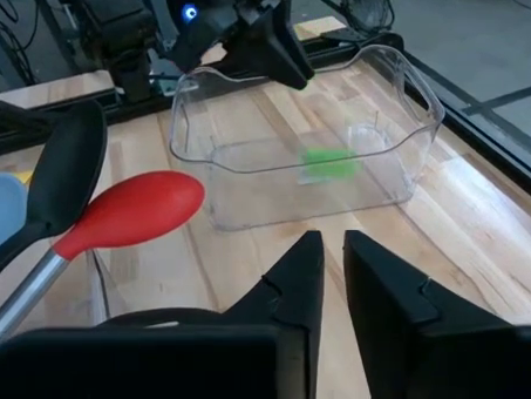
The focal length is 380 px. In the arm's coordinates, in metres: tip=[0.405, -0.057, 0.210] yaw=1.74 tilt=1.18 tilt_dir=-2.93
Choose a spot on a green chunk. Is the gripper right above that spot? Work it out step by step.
Green chunk: pixel (331, 162)
Spot straight below the gripper: below the image
Gap right in the image ≈ -0.001 m
Gap up in the image ≈ 0.204 m
Image right, in the arm's axes = (cos(yaw), sin(yaw)) = (cos(1.74), sin(1.74)) = (-0.168, 0.986)
Image up, in the arm's axes = (-sin(yaw), cos(yaw)) = (-0.986, -0.168)
Move = gap right × image right + gap up × image up = -0.001 × (-0.168, 0.986) + 0.204 × (-0.986, -0.168) = (-0.201, -0.035) m
Target = tip + move = (0.405, -0.057) + (-0.201, -0.035) = (0.204, -0.092) m
Length of the move = √((-0.201)² + (-0.035)²) = 0.204 m
Lined up (within 0.02 m)? 0.204 ≥ 0.02, so no
